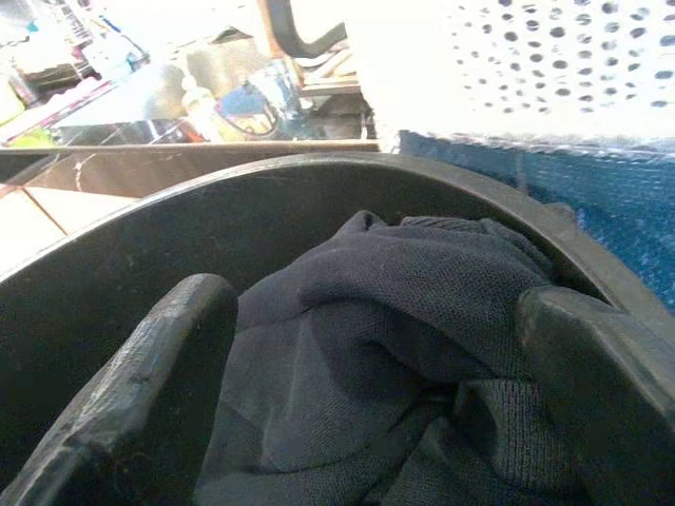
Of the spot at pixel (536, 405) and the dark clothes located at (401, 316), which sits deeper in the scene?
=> dark clothes located at (401, 316)
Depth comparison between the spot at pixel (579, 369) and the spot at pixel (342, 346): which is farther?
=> spot at pixel (342, 346)
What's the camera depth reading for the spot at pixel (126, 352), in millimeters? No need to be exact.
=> 69
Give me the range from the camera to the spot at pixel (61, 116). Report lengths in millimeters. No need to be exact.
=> 1158
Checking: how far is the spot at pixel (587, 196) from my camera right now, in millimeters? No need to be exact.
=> 194
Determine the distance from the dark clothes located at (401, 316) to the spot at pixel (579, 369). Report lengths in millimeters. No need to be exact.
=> 48
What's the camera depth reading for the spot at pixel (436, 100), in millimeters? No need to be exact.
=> 199
